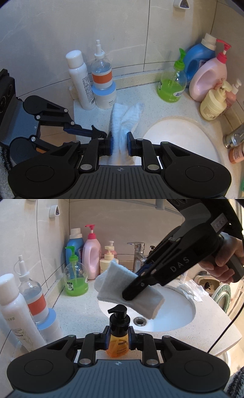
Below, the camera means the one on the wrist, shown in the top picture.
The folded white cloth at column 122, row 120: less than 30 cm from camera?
Yep
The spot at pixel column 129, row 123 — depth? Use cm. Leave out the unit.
13.3
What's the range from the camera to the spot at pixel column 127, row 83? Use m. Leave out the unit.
0.371
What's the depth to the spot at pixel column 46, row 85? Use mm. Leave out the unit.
295
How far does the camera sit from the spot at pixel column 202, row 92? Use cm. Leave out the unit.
29.7
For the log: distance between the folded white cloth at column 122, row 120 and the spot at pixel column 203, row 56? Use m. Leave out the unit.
0.346
